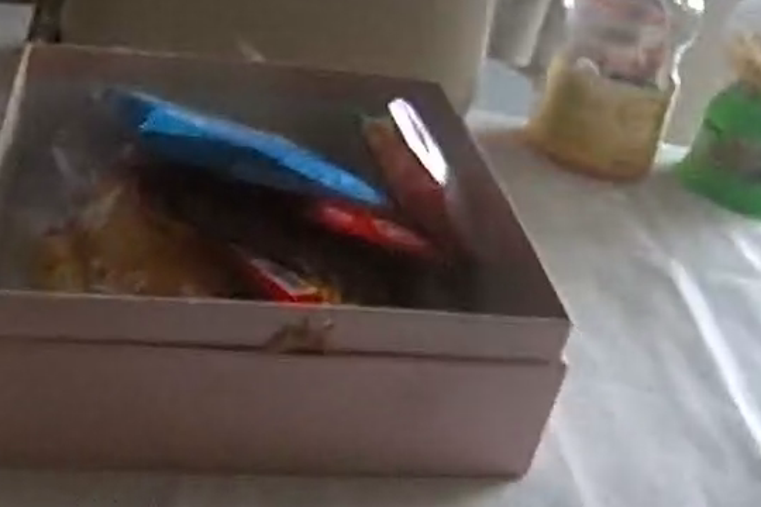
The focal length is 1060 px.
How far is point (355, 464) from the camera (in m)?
0.357
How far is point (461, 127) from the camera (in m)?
0.462
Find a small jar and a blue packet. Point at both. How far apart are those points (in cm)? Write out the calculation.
Small jar: at (633, 3), depth ≈ 57.5 cm
Blue packet: at (164, 130), depth ≈ 34.8 cm
Difference across the image ≈ 23.9 cm
Depth difference = 57.5 − 34.8 = 22.7 cm
Distance = √(difference across the image² + depth difference²) = √(23.9² + 22.7²) = 33.0 cm
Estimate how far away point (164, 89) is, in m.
0.456
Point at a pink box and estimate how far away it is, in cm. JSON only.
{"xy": [62, 378], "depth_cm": 30.9}
